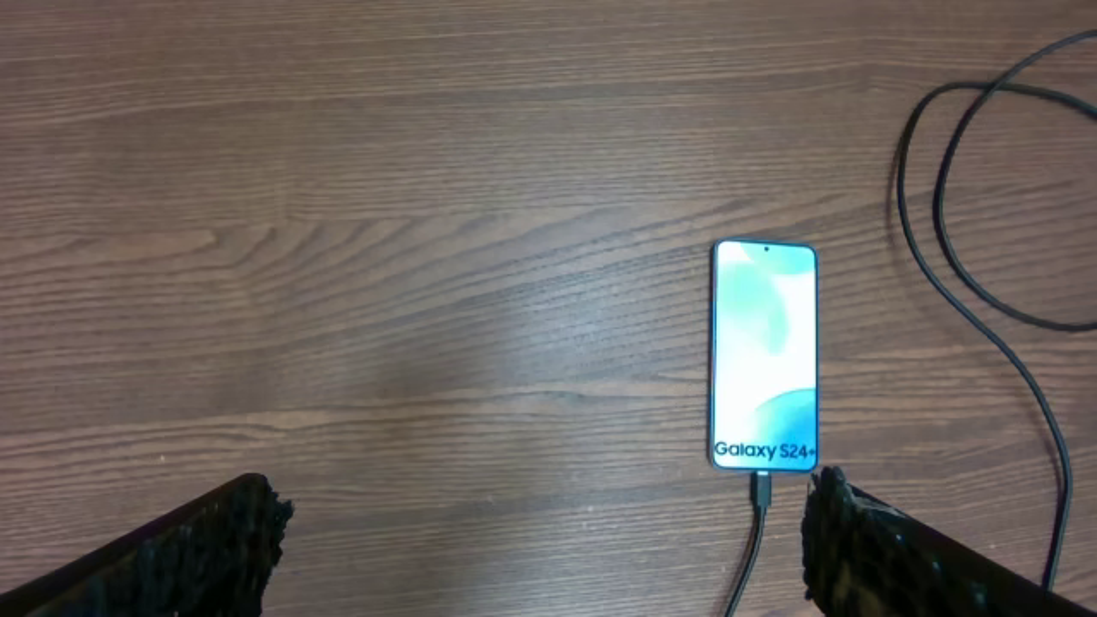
How much length does the phone have in cm? Answer: 15.7
Planning a pinch grasp on the phone: how wide is it in cm? Answer: 7.5
Let me know the depth of the phone. In cm, please. Answer: 37.7
